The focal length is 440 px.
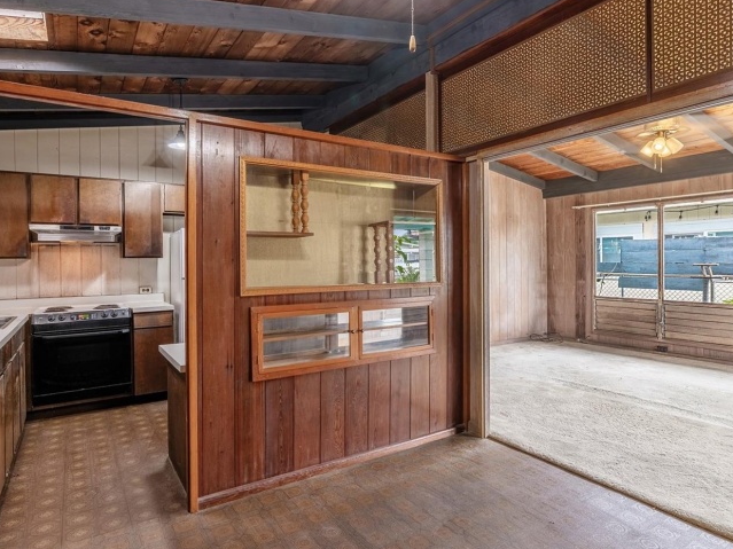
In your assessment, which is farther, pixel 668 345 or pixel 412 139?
pixel 668 345

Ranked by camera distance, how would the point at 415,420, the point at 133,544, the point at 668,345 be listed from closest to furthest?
the point at 133,544 → the point at 415,420 → the point at 668,345

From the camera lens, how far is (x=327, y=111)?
17.0 feet

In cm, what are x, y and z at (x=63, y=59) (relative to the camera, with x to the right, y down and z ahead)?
(-230, -164, 327)

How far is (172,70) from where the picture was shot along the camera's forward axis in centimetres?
357

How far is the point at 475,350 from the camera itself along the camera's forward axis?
3550 mm

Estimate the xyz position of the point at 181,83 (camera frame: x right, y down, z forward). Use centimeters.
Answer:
(-171, -177, 401)

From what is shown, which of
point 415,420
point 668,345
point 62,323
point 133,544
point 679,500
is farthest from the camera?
point 668,345

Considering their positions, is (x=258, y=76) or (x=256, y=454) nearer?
(x=256, y=454)

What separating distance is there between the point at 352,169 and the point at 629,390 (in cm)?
399

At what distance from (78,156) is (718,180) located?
7963mm

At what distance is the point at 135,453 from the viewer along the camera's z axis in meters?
3.23

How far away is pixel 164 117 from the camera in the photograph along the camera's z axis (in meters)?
2.39

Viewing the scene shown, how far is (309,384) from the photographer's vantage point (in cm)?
287

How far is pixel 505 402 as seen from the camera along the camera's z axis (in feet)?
14.5

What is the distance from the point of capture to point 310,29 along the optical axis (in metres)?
3.05

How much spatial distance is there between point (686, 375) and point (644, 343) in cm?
148

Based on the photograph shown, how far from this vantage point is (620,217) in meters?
7.32

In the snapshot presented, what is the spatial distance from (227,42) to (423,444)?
3.42 meters

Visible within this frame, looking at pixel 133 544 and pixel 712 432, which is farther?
pixel 712 432

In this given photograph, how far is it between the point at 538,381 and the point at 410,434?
2.55 meters

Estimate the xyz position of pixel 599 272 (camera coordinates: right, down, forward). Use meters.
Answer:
(3.90, -0.05, 7.56)

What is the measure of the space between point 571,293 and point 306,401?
21.0 ft
